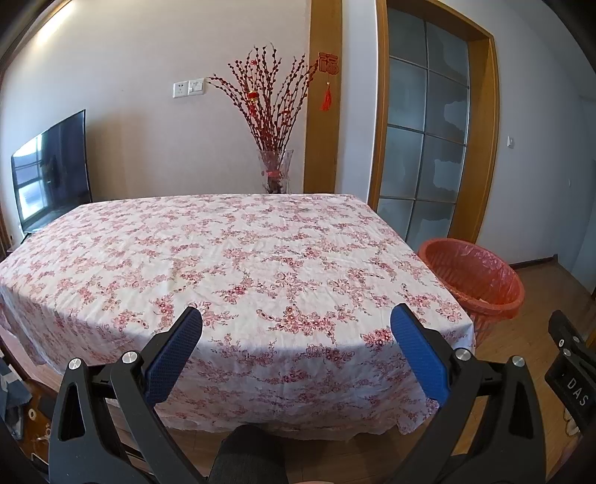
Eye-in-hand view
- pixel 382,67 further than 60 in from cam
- no
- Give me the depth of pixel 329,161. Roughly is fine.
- Maybe 1.09 m.
